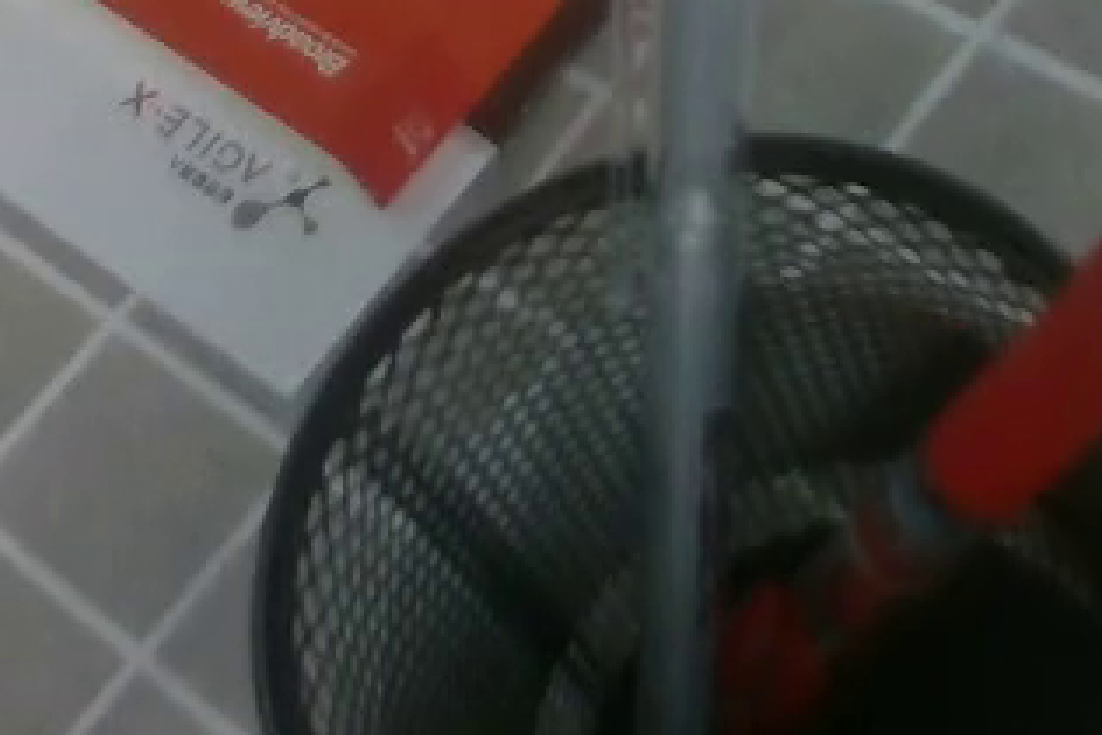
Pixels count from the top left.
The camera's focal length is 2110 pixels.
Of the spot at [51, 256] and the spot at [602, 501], the spot at [602, 501] is higher.
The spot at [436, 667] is 58mm above the table.
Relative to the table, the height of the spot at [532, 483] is 56mm.
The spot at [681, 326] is 105mm above the table.
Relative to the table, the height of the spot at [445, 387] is 84mm.
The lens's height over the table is 277mm.
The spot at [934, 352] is 58mm above the table.
